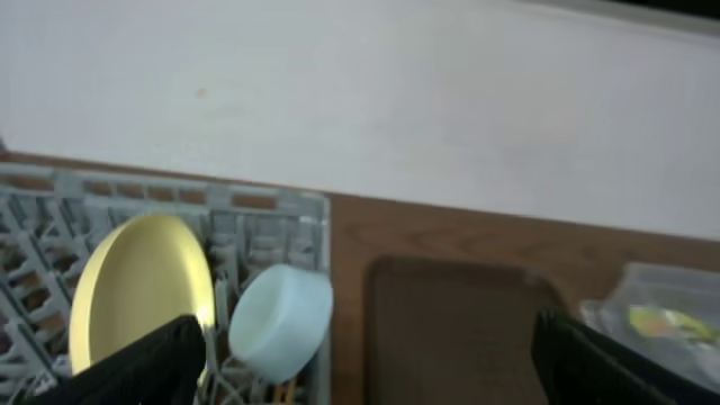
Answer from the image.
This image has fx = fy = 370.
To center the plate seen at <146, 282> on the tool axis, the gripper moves 200 millimeters to the left and 143 millimeters down.
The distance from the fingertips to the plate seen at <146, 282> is 316 millimeters.
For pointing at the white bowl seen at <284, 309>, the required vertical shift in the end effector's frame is down.
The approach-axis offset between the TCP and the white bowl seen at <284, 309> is 181 millimeters.
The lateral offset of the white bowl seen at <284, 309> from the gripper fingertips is 70 millimeters to the left.
